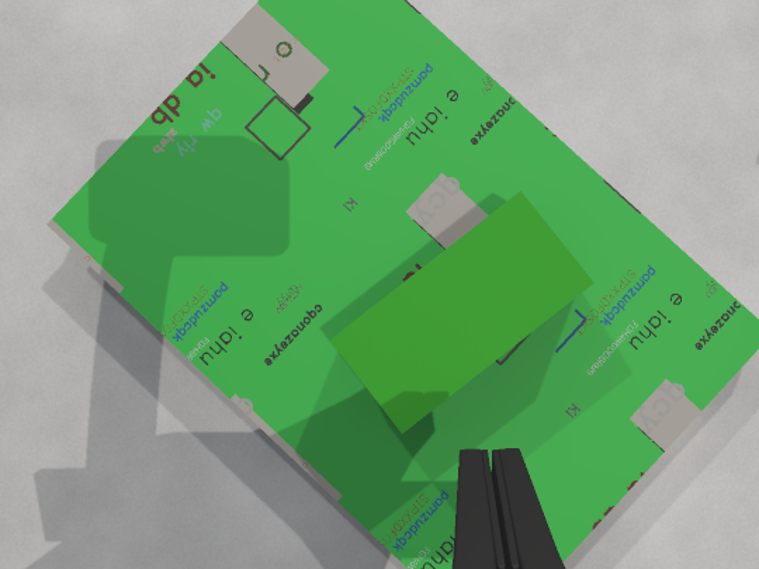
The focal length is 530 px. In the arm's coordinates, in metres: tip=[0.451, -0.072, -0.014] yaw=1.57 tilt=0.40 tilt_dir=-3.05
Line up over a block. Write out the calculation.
Block: at (461, 312)
Spot straight below the gripper: (477, 428)
Gap right in the picture ≈ -0.005 m
Gap up in the picture ≈ 0.034 m
Picture right, in the arm's axes = (cos(yaw), sin(yaw)) = (cos(1.57), sin(1.57)) = (0.001, 1.000)
Picture up, in the arm's axes = (-sin(yaw), cos(yaw)) = (-1.000, 0.001)
Move = gap right * picture right + gap up * picture up = -0.005 * (0.001, 1.000) + 0.034 * (-1.000, 0.001) = (-0.034, -0.005) m
Target = tip + move = (0.451, -0.072) + (-0.034, -0.005) = (0.417, -0.077) m
Length of the move = sqrt((-0.034)^2 + (-0.005)^2) = 0.034 m
Already lined up (within 0.02 m)? 0.034 >= 0.02, so no
